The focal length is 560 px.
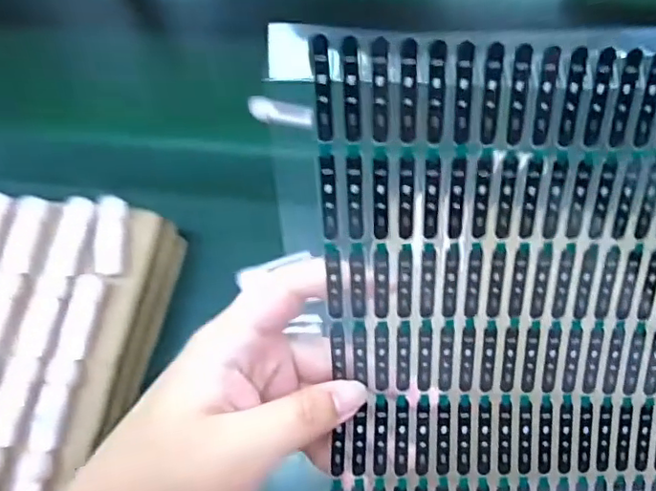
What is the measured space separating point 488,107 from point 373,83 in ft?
0.125

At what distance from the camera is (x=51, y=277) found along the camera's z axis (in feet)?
1.651

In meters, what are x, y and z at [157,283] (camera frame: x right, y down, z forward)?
(-0.136, 0.033, 0.512)

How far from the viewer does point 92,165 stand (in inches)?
26.24

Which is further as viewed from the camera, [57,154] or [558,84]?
[57,154]

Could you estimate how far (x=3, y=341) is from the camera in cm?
48.8

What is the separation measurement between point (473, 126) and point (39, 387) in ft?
1.331

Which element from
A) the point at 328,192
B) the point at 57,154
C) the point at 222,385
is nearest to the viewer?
the point at 328,192

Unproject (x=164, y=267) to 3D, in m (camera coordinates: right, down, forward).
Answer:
(-0.131, 0.020, 0.517)

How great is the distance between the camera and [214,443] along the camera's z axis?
215 millimetres

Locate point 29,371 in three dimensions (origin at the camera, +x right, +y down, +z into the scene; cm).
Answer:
(-21.5, 9.5, 47.2)

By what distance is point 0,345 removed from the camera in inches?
19.16

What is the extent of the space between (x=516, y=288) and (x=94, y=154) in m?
0.572

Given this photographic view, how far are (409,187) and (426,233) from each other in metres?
0.019

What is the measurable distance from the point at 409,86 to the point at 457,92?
1.6 cm

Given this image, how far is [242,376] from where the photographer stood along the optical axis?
0.743 ft

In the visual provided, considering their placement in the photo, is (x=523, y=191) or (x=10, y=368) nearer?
(x=523, y=191)

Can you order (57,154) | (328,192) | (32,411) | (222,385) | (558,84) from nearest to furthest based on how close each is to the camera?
(558,84) < (328,192) < (222,385) < (32,411) < (57,154)

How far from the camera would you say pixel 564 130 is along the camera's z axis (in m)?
0.180

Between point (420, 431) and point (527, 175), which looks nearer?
point (527, 175)

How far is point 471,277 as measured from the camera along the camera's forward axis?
0.213m

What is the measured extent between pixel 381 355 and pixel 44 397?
0.325 metres

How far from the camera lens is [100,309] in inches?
19.16
